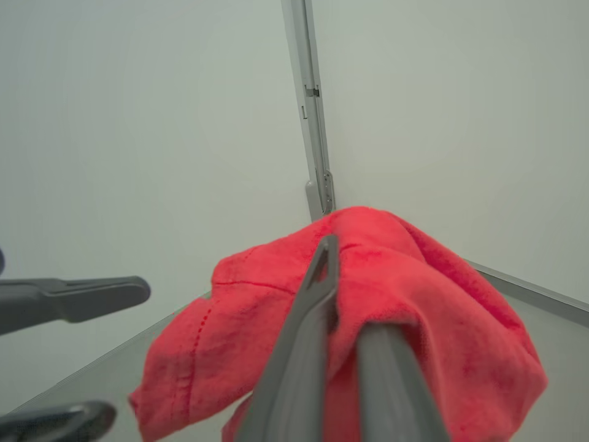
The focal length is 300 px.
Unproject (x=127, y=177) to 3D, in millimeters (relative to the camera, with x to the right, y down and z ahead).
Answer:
(-331, -86, 640)

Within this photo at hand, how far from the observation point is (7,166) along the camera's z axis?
526 mm

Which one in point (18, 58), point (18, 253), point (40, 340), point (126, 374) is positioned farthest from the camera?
point (126, 374)

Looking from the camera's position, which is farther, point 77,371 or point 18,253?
point 77,371

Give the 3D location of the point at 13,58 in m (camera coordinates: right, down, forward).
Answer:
(-0.430, -0.249, 0.487)

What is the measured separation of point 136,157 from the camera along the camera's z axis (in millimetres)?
639

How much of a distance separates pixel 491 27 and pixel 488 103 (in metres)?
0.138

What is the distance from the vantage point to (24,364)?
0.630m

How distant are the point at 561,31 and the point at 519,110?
0.461ft

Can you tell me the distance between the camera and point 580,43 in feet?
1.387

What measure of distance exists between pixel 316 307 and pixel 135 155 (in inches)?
26.00

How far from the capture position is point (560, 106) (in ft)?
1.567

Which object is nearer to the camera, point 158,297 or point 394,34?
point 394,34

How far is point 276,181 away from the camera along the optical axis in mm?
867

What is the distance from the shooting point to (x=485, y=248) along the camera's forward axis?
0.704 meters

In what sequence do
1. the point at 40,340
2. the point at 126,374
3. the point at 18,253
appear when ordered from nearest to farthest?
the point at 18,253 < the point at 40,340 < the point at 126,374

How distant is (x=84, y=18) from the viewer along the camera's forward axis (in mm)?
521

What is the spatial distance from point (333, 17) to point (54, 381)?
41.70 inches

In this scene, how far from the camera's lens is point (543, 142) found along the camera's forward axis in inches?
20.48

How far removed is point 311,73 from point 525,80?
563 mm

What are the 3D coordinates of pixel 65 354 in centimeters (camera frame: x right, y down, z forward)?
(-47.8, 28.0, 67.5)

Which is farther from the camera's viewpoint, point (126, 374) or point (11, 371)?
point (126, 374)

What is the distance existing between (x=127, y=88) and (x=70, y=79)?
8.7 centimetres
